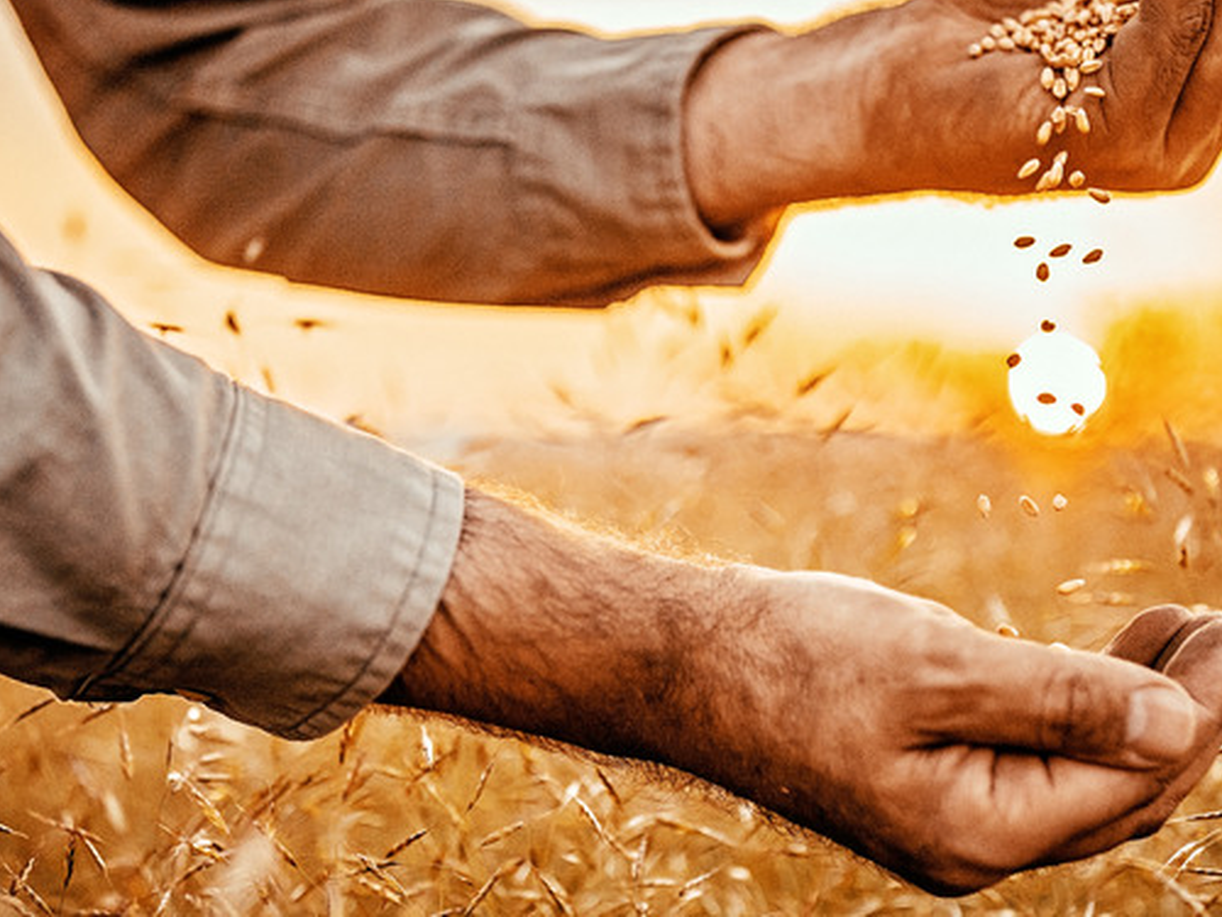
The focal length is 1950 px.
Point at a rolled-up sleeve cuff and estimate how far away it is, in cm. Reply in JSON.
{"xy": [301, 575], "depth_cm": 56.9}
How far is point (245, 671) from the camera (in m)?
0.576
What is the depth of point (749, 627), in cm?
58.8
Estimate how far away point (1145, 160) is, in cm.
80.8
